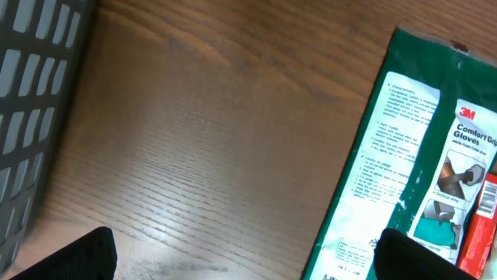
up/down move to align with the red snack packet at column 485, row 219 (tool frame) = Down 14cm
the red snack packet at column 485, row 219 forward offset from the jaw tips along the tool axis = 16cm
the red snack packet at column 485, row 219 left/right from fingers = Right 23cm
